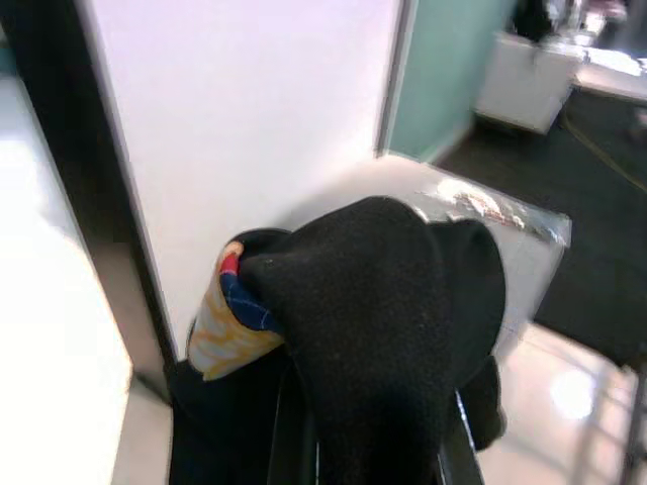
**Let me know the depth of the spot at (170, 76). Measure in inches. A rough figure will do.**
22 inches.

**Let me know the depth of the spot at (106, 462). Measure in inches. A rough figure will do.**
32 inches.

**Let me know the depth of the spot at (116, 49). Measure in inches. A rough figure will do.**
19 inches.

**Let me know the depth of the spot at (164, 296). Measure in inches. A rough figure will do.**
28 inches.

